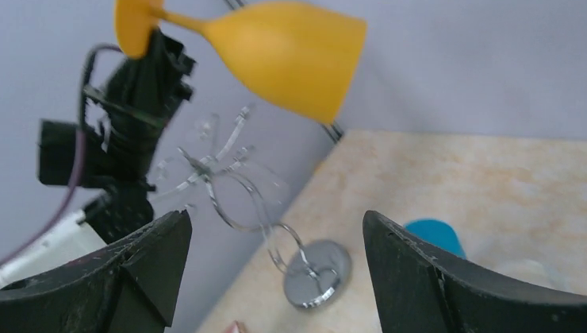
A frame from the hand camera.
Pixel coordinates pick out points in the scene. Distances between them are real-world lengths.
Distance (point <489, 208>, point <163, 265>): 56.4cm.
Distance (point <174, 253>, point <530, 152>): 62.8cm.
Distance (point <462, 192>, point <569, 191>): 14.5cm.
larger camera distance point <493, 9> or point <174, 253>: Point <493, 9>.
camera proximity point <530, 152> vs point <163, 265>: Point <163, 265>.
